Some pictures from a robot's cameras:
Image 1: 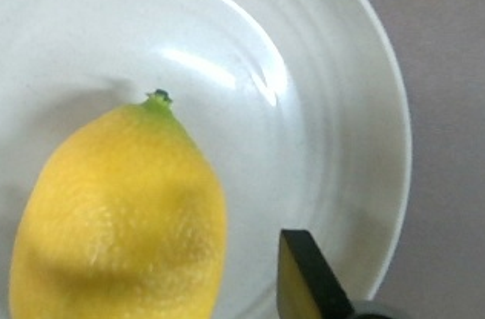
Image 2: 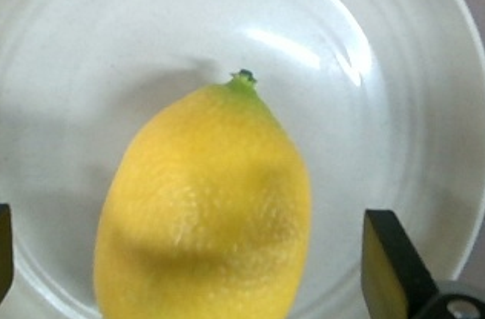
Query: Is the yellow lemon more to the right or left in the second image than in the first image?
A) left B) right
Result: B
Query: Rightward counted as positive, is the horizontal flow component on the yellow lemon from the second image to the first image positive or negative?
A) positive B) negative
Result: B
